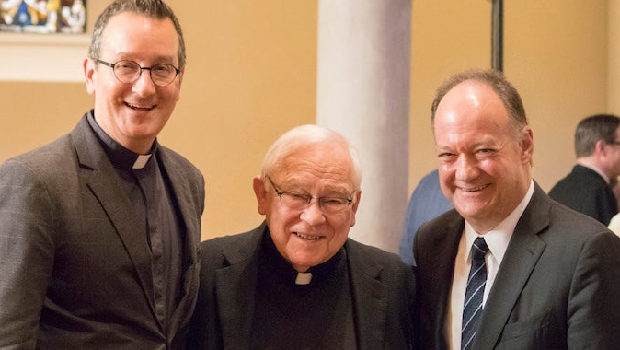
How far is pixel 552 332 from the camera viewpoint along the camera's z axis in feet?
9.15

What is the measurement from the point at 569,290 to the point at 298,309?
87cm

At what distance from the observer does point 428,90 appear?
9021mm

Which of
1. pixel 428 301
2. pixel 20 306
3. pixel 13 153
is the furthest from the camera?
pixel 13 153

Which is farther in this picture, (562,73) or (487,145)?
(562,73)

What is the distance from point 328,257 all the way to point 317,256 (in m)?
0.05

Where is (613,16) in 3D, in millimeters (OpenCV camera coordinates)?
(2659, -1392, 9071)

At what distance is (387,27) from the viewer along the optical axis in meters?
6.61

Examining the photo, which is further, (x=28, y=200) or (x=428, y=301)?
(x=428, y=301)

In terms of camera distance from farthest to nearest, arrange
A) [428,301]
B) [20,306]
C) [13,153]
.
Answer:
[13,153], [428,301], [20,306]

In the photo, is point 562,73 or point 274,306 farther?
point 562,73

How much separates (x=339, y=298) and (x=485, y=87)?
0.82m

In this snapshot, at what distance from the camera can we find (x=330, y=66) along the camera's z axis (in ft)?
22.0

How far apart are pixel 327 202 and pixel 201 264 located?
48 cm

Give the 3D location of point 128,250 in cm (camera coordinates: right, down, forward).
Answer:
(-50, 21, 283)

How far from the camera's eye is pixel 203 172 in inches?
349

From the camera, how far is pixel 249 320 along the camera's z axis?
3164 mm

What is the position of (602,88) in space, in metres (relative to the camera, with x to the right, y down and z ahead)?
(2.61, -0.77, 9.24)

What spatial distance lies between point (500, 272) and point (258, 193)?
80 cm

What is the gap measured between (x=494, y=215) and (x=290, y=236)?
0.62m

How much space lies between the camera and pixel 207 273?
10.8 feet

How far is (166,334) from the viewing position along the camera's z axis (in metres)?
2.93

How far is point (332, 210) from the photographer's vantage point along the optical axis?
3119 mm
